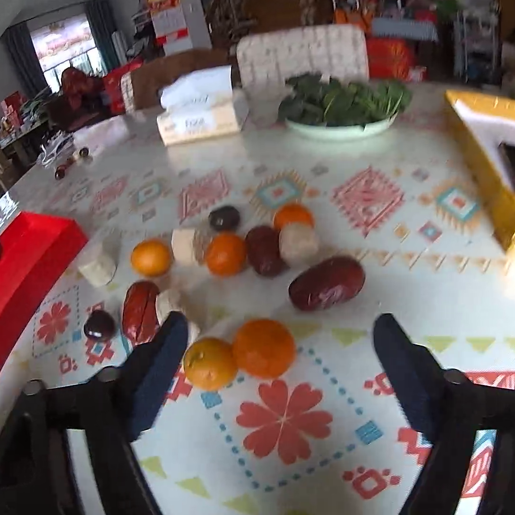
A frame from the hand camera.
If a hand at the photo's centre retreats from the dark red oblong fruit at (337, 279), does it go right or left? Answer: left
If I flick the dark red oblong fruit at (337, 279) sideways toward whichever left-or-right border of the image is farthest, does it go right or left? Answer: left
